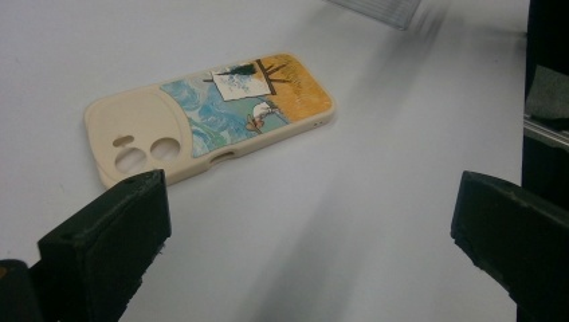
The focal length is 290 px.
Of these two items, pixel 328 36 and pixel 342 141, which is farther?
pixel 328 36

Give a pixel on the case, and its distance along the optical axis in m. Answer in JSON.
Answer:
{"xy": [208, 113], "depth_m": 0.208}

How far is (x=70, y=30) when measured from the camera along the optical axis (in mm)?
253

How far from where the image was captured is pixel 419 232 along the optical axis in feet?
0.615

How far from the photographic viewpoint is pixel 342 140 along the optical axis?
0.730ft

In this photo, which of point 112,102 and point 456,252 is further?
point 112,102

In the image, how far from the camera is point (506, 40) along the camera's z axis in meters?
0.336

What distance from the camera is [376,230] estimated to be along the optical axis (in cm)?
18.5

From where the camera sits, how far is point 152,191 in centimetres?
7.7

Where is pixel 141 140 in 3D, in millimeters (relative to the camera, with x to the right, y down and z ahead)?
(-95, -14, 192)

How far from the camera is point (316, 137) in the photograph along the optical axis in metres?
0.221

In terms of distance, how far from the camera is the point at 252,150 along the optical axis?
0.673ft

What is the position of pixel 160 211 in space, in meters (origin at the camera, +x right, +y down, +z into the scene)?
(-0.034, 0.014, 0.081)

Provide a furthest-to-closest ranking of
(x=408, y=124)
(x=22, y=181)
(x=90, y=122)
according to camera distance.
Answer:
(x=408, y=124) > (x=90, y=122) > (x=22, y=181)

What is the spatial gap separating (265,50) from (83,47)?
0.153 metres

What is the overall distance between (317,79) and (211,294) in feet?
0.581

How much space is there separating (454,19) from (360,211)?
30.1 cm

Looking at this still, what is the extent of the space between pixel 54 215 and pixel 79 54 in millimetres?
145
